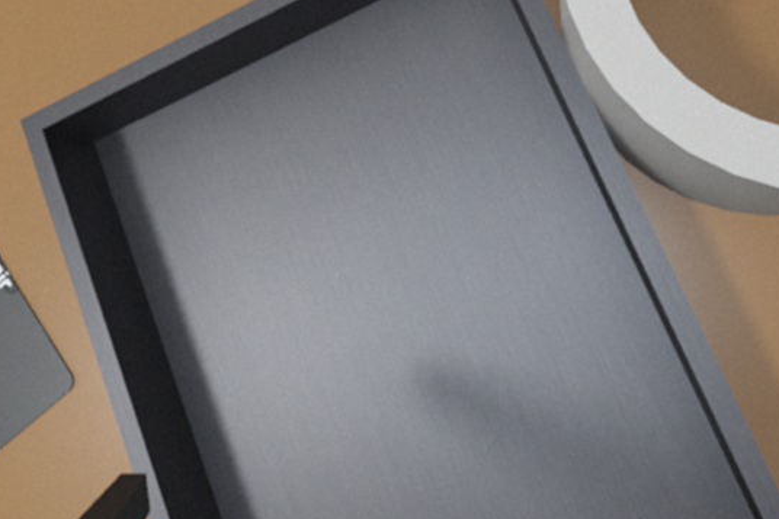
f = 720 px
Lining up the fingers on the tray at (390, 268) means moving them 0.8 inches to the left and 0.4 inches up.
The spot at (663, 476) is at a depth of 6.2 inches.
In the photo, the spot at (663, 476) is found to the right of the gripper.
